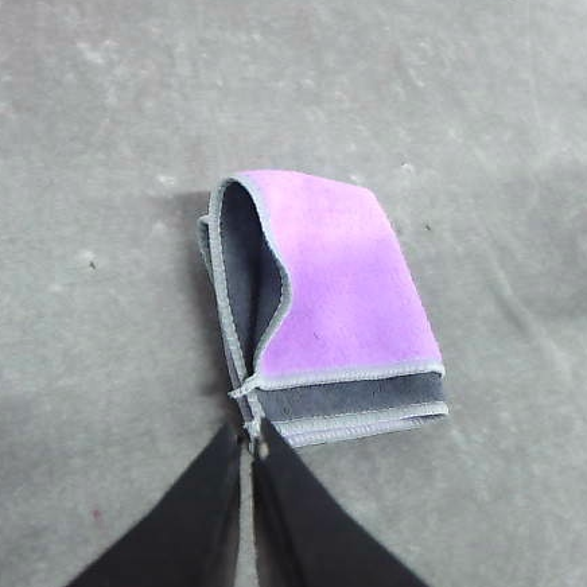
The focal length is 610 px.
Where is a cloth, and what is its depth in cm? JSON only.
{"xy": [333, 354], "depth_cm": 29.4}
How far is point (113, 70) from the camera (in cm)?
35.7
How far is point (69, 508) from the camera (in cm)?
23.9
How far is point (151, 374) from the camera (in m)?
0.277
